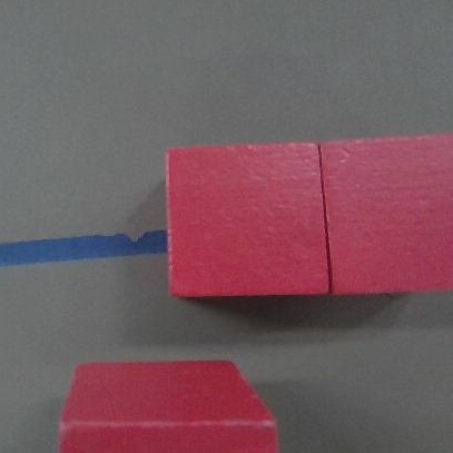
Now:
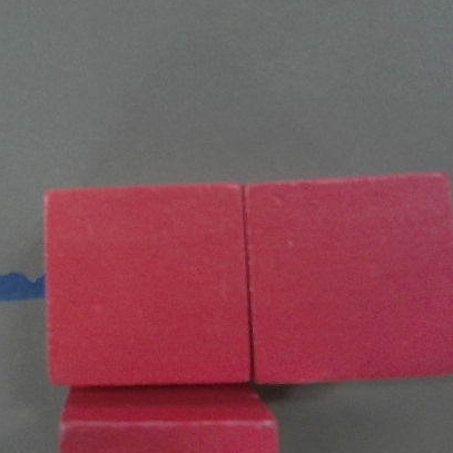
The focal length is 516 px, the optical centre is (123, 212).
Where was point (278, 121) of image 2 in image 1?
[334, 111]
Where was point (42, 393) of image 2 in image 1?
[143, 334]
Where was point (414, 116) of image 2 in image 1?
[447, 106]
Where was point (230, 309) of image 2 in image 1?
[312, 237]
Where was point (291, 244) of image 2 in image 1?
[357, 186]
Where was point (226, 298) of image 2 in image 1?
[308, 228]
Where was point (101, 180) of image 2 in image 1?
hidden
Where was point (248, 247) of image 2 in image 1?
[324, 189]
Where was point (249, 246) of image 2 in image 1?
[325, 188]
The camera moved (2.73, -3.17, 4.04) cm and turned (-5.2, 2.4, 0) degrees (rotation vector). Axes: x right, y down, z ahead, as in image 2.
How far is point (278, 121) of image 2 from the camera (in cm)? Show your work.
Same point in image 1: (334, 111)
Lens distortion: small
Corrected for the turn = (334, 111) rotated by (5.2, -2.4, 0) degrees = (314, 63)
Parallax in y = 63 - 121 = -58 px
Pixels from centre = 63 - 212 = -149 px
Depth = (focal length * move down - pixels from centre * move ahead) / parallax = (516 * (-3.17) - (-149) * 4.04) / (-58) = (-1635.72 - (-601.96)) / (-58) = -1033.76 / (-58) = 17.8 cm
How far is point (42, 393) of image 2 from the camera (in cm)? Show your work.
Same point in image 1: (143, 334)
Lens distortion: small
Corrected for the turn = (143, 334) rotated by (5.2, -2.4, 0) degrees = (121, 285)
Parallax in y = 285 - 393 = -108 px
Pixels from centre = 285 - 212 = 73 px
Depth = (focal length * move down - pixels from centre * move ahead) / parallax = (516 * (-3.17) - 73 * 4.04) / (-108) = (-1635.72 - 294.92) / (-108) = -1930.64 / (-108) = 17.9 cm
